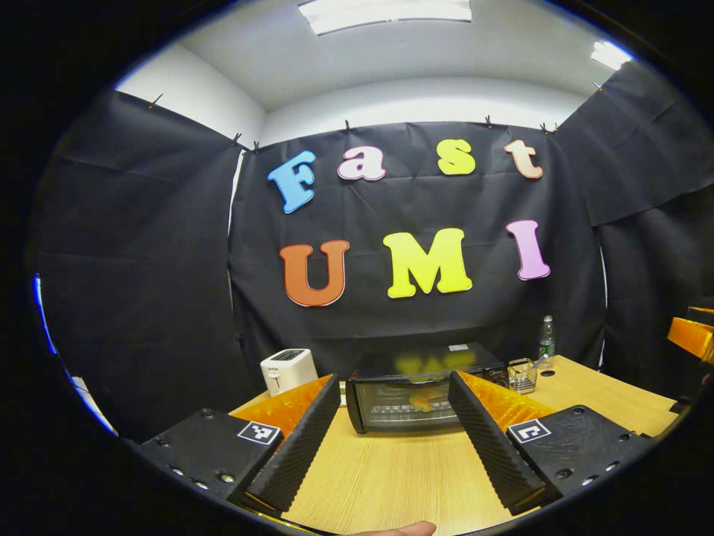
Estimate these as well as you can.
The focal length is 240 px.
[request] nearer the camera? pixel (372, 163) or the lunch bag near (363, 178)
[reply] No lunch bag in this image.
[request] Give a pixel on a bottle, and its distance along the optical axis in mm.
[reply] (547, 336), 551 millimeters
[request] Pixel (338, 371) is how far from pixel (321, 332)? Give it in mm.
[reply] 203
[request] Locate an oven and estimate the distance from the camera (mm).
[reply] (422, 386), 382 millimeters
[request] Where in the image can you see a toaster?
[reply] (287, 370)
